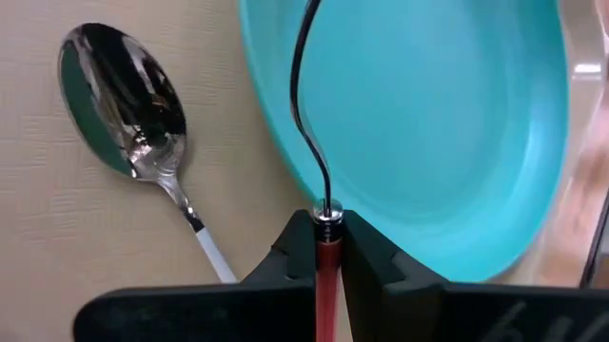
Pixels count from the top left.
> What is the depth value of the spot at (516,225)?
20.5cm
> Is it the spot at (390,260) or the spot at (229,18) that's farther from the camera?
The spot at (229,18)
> Could you estimate how far the spot at (26,66) is from the camera?
10.4cm
> What is the depth value of the spot at (142,48)?
11.9cm
> From the spot at (390,260), how far is the spot at (432,233)?
13.7cm
> How much larger is the depth of the spot at (432,233) than that of the spot at (304,150)?
5.7cm
> Quick check: how far is the spot at (516,225) from the spot at (304,150)?
16.5cm
> Give an estimate of the distance between the spot at (26,66) and the spot at (229,18).
8.0cm
